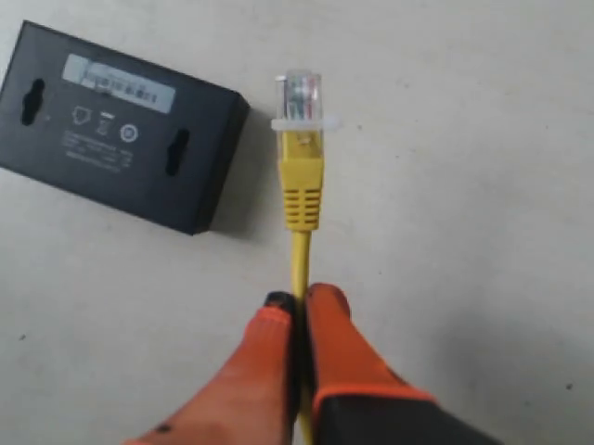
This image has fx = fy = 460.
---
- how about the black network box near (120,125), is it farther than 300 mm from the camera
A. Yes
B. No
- B.
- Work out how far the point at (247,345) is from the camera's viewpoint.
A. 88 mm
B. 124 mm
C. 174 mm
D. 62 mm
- A.
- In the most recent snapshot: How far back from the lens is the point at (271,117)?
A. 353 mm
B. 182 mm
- B.
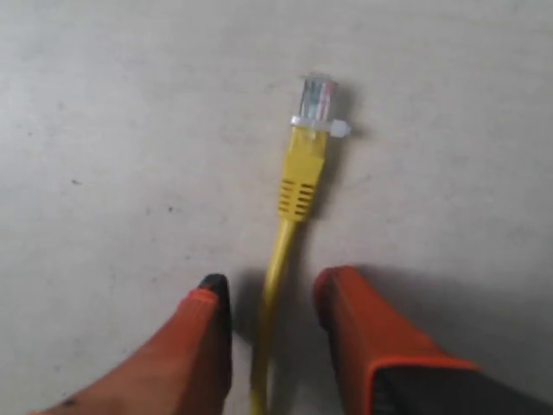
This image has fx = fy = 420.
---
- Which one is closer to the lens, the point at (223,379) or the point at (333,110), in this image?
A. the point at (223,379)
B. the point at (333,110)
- A.
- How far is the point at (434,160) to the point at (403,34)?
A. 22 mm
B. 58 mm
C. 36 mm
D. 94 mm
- C.
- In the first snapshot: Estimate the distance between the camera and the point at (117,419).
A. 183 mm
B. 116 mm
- A.
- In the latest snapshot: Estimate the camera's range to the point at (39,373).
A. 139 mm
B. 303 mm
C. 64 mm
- A.
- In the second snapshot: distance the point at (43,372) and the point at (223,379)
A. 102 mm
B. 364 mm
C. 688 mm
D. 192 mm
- A.
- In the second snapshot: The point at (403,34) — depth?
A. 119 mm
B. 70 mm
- A.
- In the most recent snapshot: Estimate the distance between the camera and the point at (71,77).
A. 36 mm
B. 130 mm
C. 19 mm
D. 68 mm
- B.
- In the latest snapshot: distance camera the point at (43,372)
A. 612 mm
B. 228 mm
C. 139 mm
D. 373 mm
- C.
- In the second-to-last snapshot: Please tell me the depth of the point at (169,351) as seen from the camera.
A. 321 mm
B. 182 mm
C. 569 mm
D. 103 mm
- B.
